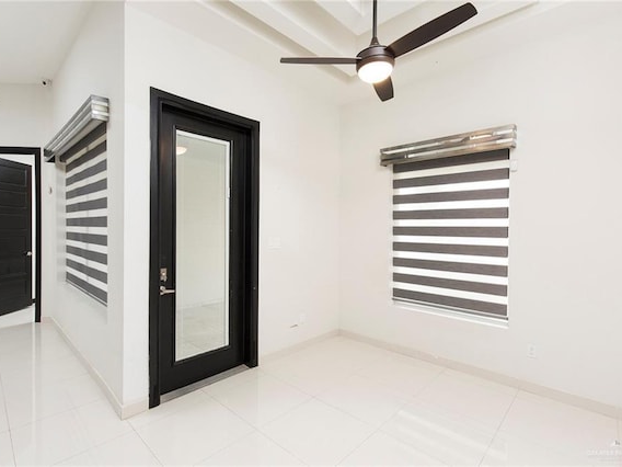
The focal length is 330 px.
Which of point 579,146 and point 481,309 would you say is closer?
point 579,146

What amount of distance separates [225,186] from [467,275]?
103 inches

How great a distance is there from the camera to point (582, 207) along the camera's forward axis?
2814 millimetres

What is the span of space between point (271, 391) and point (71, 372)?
2.01 m

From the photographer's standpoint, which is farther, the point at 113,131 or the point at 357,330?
the point at 357,330

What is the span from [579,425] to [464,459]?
1.10 metres

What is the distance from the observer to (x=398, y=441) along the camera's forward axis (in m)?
2.32

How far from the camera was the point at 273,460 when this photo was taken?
207 centimetres

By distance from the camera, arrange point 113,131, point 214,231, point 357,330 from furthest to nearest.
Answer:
point 357,330 > point 214,231 > point 113,131

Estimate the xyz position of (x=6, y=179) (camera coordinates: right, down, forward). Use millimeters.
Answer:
(-4870, -865, 5125)

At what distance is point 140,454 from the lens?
6.83 ft

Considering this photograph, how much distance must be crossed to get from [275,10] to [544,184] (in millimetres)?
2703

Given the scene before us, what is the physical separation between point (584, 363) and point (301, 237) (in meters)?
2.82

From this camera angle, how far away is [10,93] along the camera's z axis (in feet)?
15.2

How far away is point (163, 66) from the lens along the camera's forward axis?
2669 millimetres

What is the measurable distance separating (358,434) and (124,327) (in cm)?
189

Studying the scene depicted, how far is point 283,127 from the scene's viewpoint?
12.4 ft

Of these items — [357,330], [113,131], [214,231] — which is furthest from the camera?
[357,330]

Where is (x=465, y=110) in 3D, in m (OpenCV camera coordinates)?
(1.56, -1.25, 3.43)

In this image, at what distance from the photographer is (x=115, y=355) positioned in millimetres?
2588

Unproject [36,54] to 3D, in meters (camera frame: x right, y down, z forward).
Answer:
(-3.19, -2.08, 3.75)

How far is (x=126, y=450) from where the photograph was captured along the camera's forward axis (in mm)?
2117
